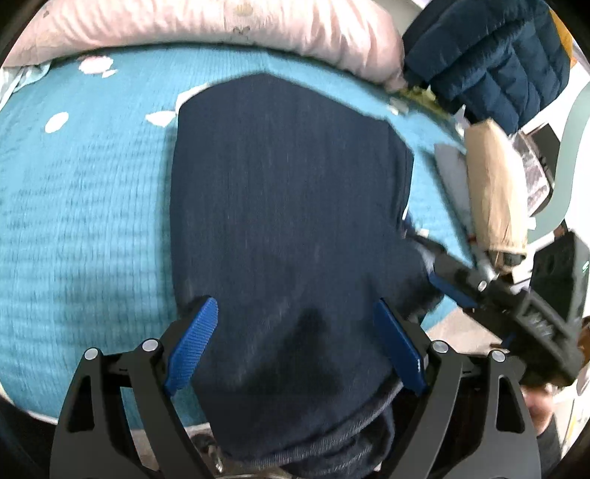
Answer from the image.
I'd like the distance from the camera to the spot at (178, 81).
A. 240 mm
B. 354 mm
A
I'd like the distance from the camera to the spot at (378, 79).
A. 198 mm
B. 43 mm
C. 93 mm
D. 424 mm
D
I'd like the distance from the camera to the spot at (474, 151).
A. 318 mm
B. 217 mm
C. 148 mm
A
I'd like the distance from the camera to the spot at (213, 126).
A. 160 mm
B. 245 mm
A
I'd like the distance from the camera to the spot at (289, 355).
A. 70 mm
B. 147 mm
B
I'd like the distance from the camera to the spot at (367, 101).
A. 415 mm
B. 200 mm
A
